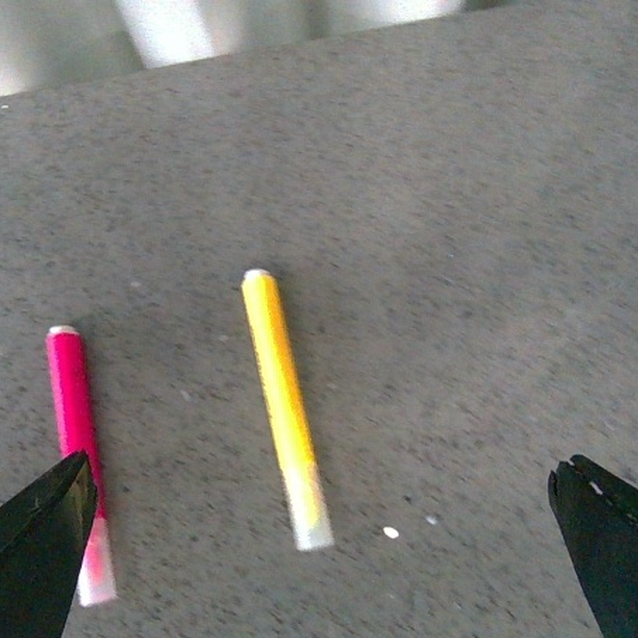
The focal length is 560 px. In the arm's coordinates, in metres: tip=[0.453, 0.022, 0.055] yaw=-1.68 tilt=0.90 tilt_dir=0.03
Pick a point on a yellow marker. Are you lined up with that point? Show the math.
Yellow marker: pixel (310, 517)
Going straight down, the gripper lands at: (346, 522)
Gap right in the picture ≈ -0.015 m
Gap up in the picture ≈ 0.002 m
Picture right, in the arm's axes = (cos(yaw), sin(yaw)) = (cos(-1.68), sin(-1.68)) = (-0.109, -0.994)
Picture up, in the arm's axes = (-sin(yaw), cos(yaw)) = (0.994, -0.109)
Move = gap right × picture right + gap up × picture up = -0.015 × (-0.109, -0.994) + 0.002 × (0.994, -0.109) = (0.004, 0.015) m
Goal = tip + move = (0.453, 0.022) + (0.004, 0.015) = (0.457, 0.037) m
Distance to move = √(0.004² + 0.015²) = 0.016 m
Lined up (within 0.02 m)? 0.016 < 0.02, so yes
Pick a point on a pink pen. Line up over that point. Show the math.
Pink pen: pixel (62, 341)
Going straight down, the gripper lands at: (346, 522)
Gap right in the picture ≈ -0.138 m
Gap up in the picture ≈ 0.086 m
Picture right, in the arm's axes = (cos(yaw), sin(yaw)) = (cos(-1.68), sin(-1.68)) = (-0.109, -0.994)
Picture up, in the arm's axes = (-sin(yaw), cos(yaw)) = (0.994, -0.109)
Move = gap right × picture right + gap up × picture up = -0.138 × (-0.109, -0.994) + 0.086 × (0.994, -0.109) = (0.101, 0.128) m
Goal = tip + move = (0.453, 0.022) + (0.101, 0.128) = (0.554, 0.150) m
Distance to move = √(0.101² + 0.128²) = 0.163 m
Already lined up (within 0.02 m)? 0.163 ≥ 0.02, so no
